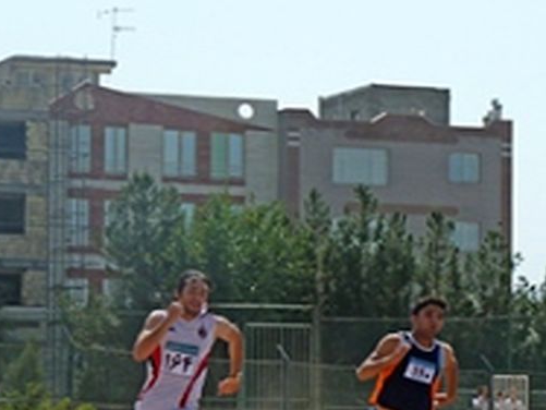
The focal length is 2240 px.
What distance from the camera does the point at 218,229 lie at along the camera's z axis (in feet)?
259

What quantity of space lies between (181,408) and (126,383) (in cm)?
2417

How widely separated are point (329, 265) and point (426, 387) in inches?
2332

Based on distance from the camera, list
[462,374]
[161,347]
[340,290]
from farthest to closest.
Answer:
[340,290] → [462,374] → [161,347]

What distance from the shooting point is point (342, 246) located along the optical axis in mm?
76656

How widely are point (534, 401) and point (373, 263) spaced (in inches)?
1397

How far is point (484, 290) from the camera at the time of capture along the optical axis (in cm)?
7700

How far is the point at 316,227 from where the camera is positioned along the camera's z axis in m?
78.9

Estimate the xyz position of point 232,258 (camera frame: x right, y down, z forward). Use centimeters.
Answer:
(-140, 187, 7776)

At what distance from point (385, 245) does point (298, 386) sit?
37.3 metres

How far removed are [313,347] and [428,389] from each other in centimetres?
2255

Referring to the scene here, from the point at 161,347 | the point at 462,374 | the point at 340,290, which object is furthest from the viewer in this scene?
the point at 340,290

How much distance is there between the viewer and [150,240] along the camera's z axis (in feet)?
260

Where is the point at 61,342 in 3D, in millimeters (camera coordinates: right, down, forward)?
(-3889, 2537, 41120)

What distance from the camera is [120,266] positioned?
79422mm

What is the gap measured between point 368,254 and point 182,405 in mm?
60345

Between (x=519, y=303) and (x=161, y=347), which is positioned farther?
(x=519, y=303)

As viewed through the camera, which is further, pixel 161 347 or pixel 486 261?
pixel 486 261

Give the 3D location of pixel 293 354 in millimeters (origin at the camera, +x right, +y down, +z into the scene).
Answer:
(370, 2673, 40027)

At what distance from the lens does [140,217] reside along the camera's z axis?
79.8m

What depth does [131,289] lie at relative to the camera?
77991 millimetres

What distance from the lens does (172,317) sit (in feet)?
51.5

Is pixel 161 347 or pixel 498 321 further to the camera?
pixel 498 321
